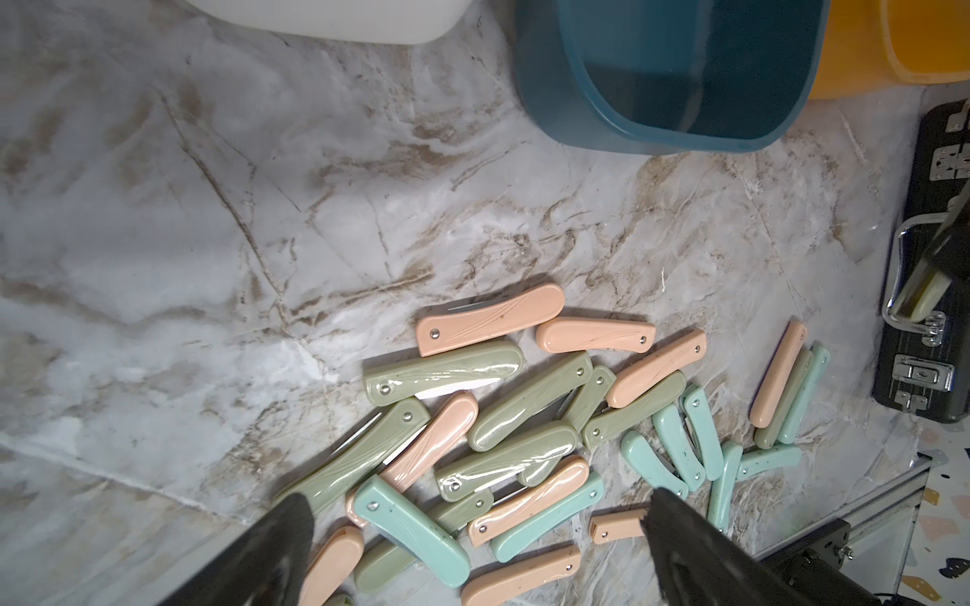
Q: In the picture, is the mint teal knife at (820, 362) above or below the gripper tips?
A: above
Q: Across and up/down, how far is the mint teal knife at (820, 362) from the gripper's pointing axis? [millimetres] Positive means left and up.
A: (-338, -103)
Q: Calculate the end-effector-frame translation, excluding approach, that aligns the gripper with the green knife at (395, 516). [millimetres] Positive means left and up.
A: (+48, -99)
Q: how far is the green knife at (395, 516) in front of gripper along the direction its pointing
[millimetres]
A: 65
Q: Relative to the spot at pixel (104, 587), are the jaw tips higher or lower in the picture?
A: higher
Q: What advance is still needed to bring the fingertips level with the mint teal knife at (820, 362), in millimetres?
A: 218
